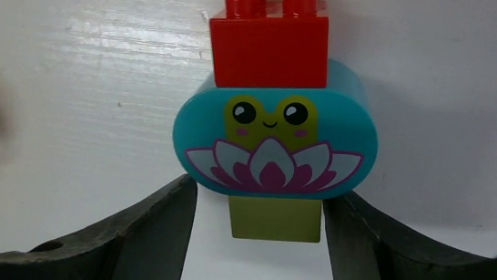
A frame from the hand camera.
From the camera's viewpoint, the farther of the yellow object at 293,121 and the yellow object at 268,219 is the yellow object at 268,219.
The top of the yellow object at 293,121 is 3.6 centimeters above the table.
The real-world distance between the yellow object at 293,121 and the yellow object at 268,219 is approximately 4.4 centimeters.
